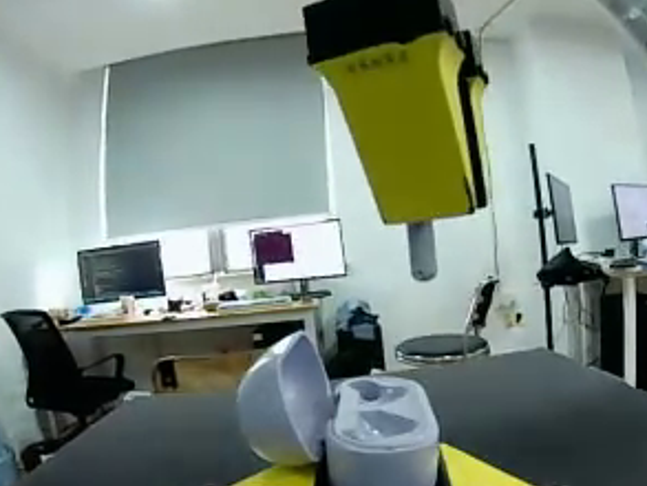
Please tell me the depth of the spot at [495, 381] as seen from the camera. About 552 millimeters from the camera.
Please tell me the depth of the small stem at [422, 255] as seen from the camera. About 110 millimeters from the camera.
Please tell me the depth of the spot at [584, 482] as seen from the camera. About 266 millimeters from the camera.
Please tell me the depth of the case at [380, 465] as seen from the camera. About 98 millimeters from the camera.
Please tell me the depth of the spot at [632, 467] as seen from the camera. About 266 millimeters from the camera.
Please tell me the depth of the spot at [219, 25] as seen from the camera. About 2747 millimeters from the camera.
